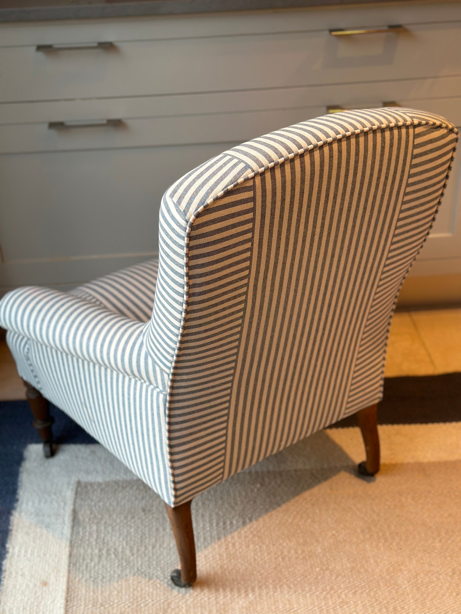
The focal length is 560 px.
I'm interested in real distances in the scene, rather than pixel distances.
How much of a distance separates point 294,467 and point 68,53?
117cm

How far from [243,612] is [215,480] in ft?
0.87

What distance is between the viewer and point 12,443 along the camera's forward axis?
144cm

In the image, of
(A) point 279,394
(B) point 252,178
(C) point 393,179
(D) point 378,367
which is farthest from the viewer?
(D) point 378,367

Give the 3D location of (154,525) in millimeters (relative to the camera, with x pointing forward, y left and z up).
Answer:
(1220, 165, -474)

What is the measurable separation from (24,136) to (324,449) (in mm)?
1150

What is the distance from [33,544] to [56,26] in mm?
1209

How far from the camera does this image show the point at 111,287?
123cm

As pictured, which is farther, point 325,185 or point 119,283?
point 119,283

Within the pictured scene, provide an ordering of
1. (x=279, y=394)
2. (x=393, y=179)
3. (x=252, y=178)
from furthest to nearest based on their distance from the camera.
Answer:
(x=279, y=394)
(x=393, y=179)
(x=252, y=178)

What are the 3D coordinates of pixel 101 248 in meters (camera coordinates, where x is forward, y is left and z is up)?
(1.73, 0.40, 0.18)

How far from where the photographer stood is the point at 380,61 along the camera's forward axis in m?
1.48

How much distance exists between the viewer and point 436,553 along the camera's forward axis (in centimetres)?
115

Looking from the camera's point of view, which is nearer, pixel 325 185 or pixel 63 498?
pixel 325 185

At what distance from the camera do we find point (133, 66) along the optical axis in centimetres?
145

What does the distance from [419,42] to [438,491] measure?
3.68ft

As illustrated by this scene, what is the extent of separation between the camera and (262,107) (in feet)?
4.99

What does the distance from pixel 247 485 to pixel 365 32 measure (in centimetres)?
115

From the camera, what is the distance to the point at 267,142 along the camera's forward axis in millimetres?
652

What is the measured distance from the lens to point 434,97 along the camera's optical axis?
154cm

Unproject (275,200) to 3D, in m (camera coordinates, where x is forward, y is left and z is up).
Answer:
(0.64, -0.05, 0.12)

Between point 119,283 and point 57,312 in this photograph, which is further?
point 119,283

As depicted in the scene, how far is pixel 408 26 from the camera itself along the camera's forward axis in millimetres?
1446
